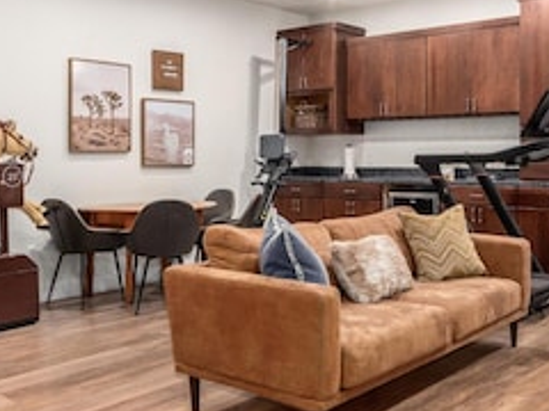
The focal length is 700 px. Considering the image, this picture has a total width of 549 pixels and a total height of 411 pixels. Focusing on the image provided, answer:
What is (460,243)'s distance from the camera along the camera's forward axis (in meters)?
4.29

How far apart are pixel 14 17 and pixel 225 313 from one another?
3.57m

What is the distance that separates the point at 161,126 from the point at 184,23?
106 cm

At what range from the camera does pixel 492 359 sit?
13.7ft

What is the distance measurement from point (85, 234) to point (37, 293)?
62 centimetres

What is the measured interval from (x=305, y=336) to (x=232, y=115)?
15.8 ft

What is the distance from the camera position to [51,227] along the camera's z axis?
5.38 metres

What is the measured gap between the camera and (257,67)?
25.0ft

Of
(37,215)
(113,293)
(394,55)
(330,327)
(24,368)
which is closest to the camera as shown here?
(330,327)

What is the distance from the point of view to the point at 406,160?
298 inches

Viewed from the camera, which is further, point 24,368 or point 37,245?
point 37,245

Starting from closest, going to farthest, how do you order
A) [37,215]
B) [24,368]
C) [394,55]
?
[24,368], [37,215], [394,55]

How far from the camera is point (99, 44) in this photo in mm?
5989

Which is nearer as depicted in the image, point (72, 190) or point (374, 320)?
point (374, 320)

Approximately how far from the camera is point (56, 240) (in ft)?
17.9

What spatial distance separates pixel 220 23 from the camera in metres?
7.15

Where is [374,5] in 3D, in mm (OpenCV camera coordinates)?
(1088, -2223, 7702)

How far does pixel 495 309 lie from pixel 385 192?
307 cm

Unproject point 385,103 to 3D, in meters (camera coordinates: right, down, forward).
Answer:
(1.14, -1.08, 7.34)

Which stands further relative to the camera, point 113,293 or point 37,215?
point 113,293

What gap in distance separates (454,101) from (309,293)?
4606 millimetres

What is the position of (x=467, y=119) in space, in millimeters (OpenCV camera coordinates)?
(1917, -872, 7083)

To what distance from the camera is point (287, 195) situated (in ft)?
24.9
